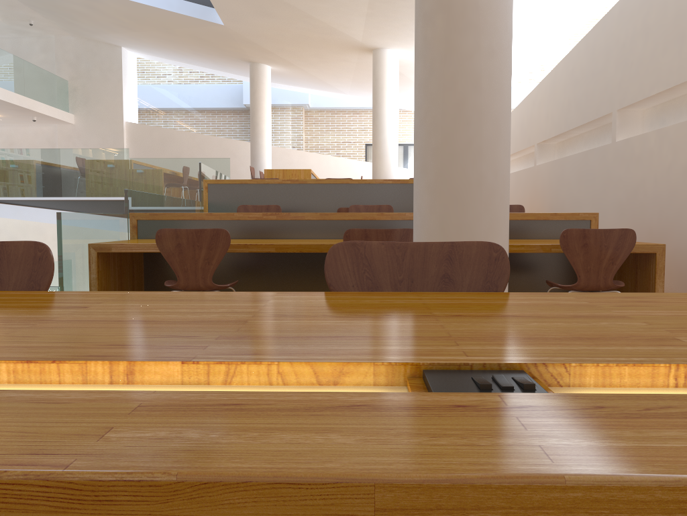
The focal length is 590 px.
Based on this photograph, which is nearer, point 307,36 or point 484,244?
point 484,244

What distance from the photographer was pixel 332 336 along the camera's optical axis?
65 cm

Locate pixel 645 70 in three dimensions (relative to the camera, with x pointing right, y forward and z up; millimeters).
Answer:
(2262, 4453, 1403)

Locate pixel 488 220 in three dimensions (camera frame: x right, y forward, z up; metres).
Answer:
(0.61, 2.52, 0.16)

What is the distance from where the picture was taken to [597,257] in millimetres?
3066

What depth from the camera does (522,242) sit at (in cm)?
341

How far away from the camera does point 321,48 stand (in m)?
9.95

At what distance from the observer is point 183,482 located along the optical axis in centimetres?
30

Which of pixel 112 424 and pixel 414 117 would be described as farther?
pixel 414 117

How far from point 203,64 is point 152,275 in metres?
10.6

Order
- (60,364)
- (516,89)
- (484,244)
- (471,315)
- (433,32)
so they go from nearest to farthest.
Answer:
(60,364) < (471,315) < (484,244) < (433,32) < (516,89)

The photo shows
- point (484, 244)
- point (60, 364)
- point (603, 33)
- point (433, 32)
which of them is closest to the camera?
point (60, 364)

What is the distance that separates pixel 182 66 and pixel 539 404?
48.6ft

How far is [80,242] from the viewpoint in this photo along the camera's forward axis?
323 cm

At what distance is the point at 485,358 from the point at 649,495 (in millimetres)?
256

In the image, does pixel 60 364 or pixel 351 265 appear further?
pixel 351 265

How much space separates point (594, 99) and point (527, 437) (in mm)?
5713

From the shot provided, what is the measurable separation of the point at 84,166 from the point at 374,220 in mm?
7019

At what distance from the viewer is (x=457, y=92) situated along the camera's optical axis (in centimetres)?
248

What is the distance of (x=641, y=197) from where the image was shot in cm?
451

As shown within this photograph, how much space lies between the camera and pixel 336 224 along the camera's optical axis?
4.06m

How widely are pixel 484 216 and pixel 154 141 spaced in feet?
41.5

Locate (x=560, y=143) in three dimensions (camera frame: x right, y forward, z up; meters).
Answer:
(2.53, 6.94, 1.34)
